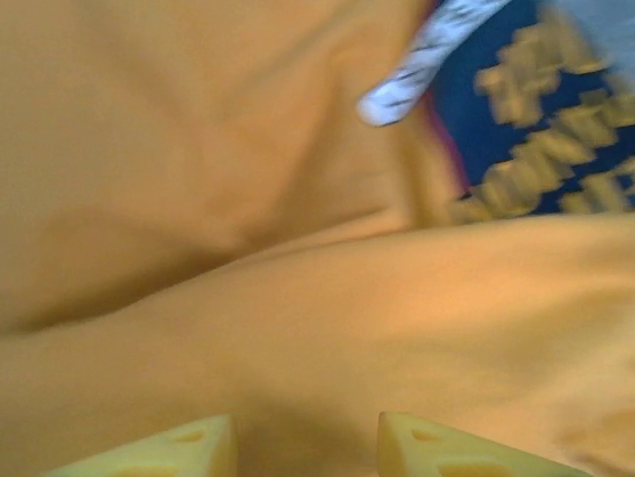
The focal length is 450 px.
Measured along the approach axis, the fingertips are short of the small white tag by 141 millimetres.
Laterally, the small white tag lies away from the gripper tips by 63 millimetres to the right.
